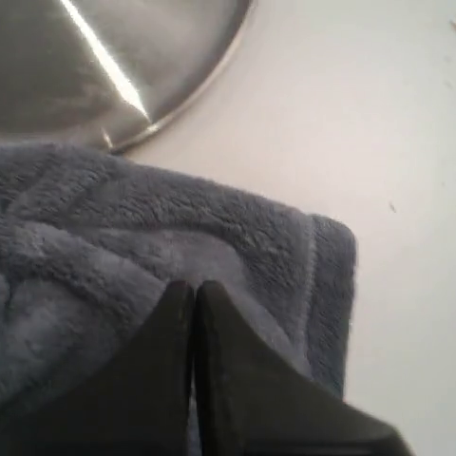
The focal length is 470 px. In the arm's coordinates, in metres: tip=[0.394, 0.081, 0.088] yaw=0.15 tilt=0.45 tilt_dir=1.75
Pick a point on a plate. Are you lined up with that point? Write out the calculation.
Plate: pixel (28, 67)
Spot straight below the gripper: (189, 300)
Gap right in the picture ≈ -0.085 m
Gap up in the picture ≈ 0.114 m
Picture right, in the arm's axes = (cos(yaw), sin(yaw)) = (cos(0.15), sin(0.15)) = (0.989, 0.149)
Picture up, in the arm's axes = (-sin(yaw), cos(yaw)) = (-0.149, 0.989)
Move = gap right × picture right + gap up × picture up = -0.085 × (0.989, 0.149) + 0.114 × (-0.149, 0.989) = (-0.101, 0.100) m
New position = tip + move = (0.394, 0.081) + (-0.101, 0.100) = (0.293, 0.181) m
Length of the move = √((-0.101)² + 0.100²) = 0.142 m
Lined up (within 0.02 m)? 0.142 ≥ 0.02, so no
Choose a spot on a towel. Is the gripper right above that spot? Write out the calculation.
Towel: pixel (75, 257)
Spot straight below the gripper: (189, 300)
Gap right in the picture ≈ -0.045 m
Gap up in the picture ≈ 0.019 m
Picture right, in the arm's axes = (cos(yaw), sin(yaw)) = (cos(0.15), sin(0.15)) = (0.989, 0.149)
Picture up, in the arm's axes = (-sin(yaw), cos(yaw)) = (-0.149, 0.989)
Move = gap right × picture right + gap up × picture up = -0.045 × (0.989, 0.149) + 0.019 × (-0.149, 0.989) = (-0.047, 0.012) m
New position = tip + move = (0.394, 0.081) + (-0.047, 0.012) = (0.347, 0.093) m
Length of the move = √((-0.047)² + 0.012²) = 0.049 m
Lined up (within 0.02 m)? 0.049 ≥ 0.02, so no
